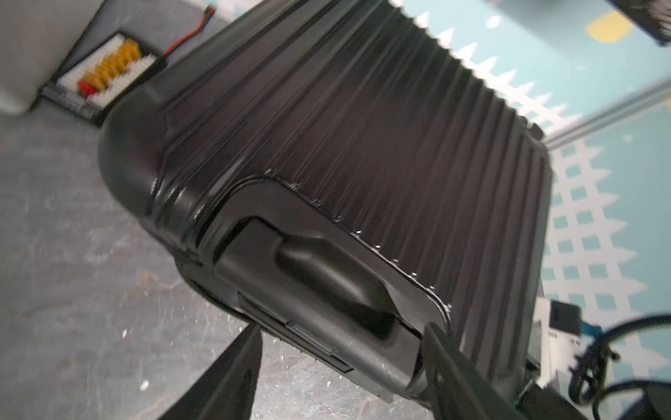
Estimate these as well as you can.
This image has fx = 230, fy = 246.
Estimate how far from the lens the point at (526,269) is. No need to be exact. 9 inches.
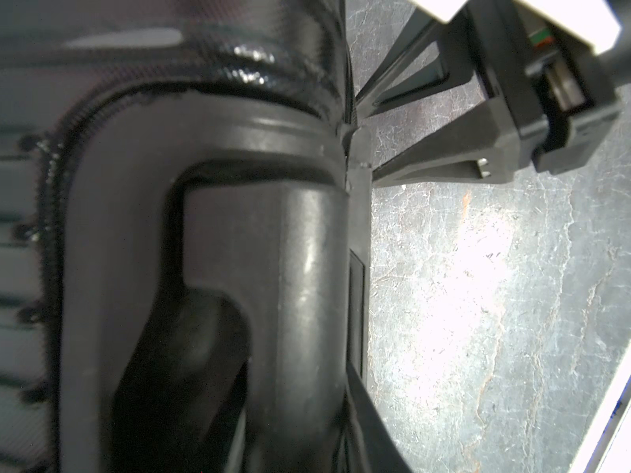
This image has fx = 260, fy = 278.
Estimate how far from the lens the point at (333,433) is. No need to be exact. 3 inches.
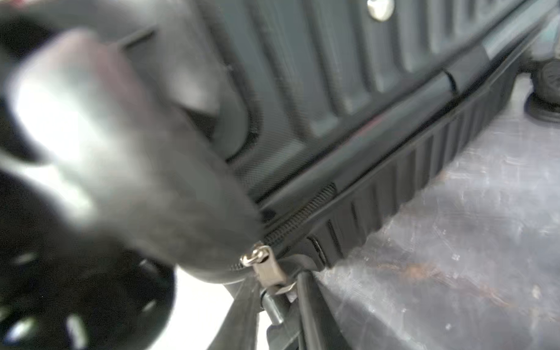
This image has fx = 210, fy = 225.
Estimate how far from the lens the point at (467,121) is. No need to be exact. 7 inches.
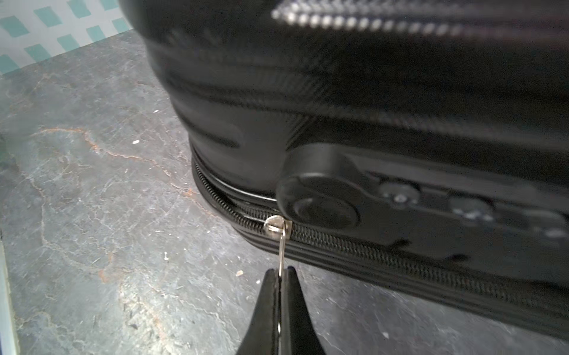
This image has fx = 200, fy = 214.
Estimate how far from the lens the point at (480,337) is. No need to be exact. 6 inches.
